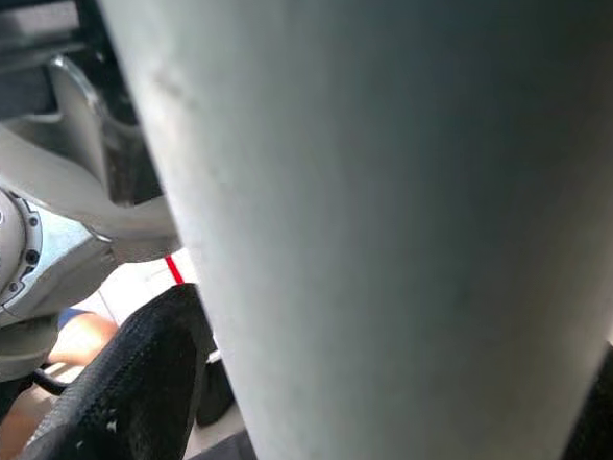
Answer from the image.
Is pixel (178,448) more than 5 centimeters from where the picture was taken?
yep
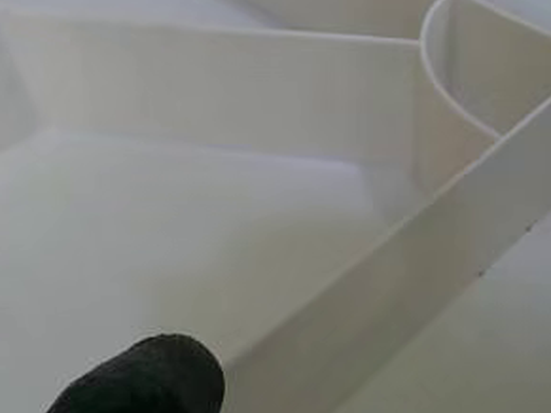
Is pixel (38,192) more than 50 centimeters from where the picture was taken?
nope
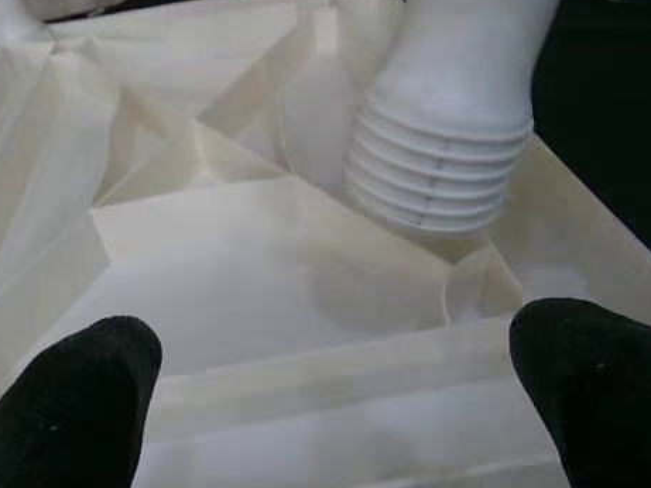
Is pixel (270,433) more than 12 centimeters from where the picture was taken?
yep
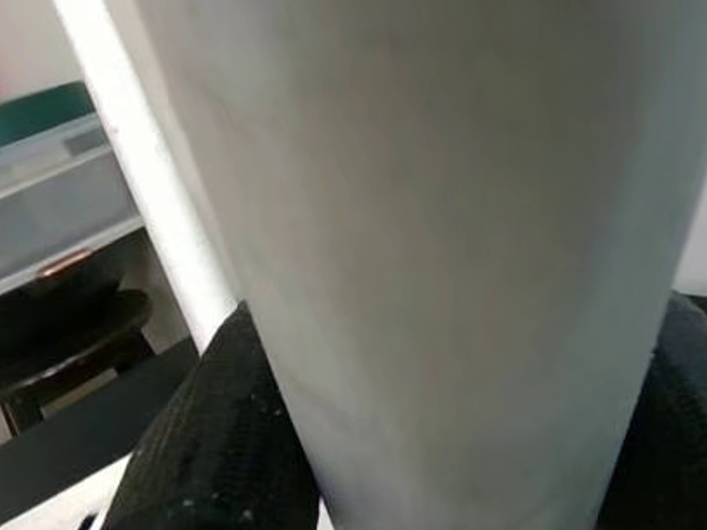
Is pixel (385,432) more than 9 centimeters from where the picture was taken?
nope
